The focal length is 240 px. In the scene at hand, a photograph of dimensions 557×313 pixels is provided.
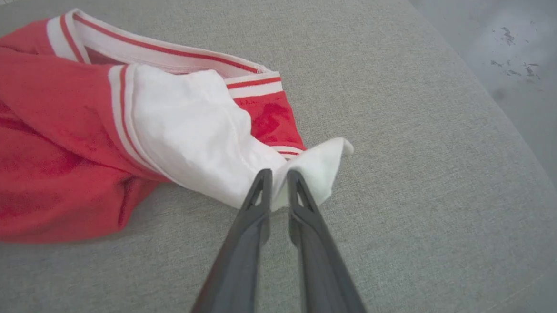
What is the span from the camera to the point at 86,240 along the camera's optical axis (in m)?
0.147

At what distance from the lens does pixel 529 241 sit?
0.554 feet

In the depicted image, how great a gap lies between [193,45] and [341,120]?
6.01 inches

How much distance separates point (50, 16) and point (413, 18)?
0.417 metres

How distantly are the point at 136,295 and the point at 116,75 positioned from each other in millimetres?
127

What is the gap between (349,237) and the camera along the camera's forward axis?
0.162 meters

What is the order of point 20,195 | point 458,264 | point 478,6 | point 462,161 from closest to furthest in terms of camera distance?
point 20,195, point 458,264, point 462,161, point 478,6

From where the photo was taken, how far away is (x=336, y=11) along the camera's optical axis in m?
0.271

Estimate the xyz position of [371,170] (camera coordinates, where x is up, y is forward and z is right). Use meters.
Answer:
(-0.011, 0.182, 0.071)

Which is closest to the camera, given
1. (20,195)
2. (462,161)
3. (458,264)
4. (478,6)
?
(20,195)

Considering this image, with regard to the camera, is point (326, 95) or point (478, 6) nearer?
point (326, 95)

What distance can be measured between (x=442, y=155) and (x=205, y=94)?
0.189m

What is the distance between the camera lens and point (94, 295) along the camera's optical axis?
0.436 ft

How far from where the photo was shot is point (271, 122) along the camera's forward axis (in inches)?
6.43

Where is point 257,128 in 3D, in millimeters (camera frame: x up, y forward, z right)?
(19, 161, -14)

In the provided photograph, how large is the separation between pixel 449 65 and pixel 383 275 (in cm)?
22.1

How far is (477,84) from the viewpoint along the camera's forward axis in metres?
0.230

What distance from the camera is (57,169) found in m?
0.123

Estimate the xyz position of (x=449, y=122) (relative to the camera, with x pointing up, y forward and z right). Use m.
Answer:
(0.030, 0.209, 0.151)

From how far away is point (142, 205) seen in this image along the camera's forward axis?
157 mm

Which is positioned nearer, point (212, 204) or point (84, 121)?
point (84, 121)

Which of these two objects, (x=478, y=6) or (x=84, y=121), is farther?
(x=478, y=6)

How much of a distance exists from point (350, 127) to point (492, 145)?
0.407 ft
